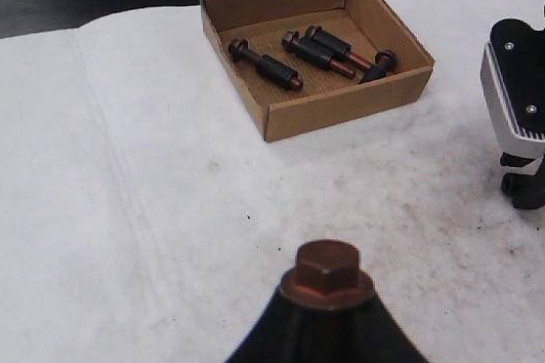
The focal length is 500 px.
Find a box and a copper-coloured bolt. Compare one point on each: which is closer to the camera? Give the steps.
Box: at (346, 105), depth ≈ 41.0 cm
Copper-coloured bolt: at (327, 269), depth ≈ 10.0 cm
Comparison: 10.0 < 41.0
Closer: copper-coloured bolt
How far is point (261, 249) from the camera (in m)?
0.346
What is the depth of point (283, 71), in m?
0.433
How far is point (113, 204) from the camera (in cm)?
35.3
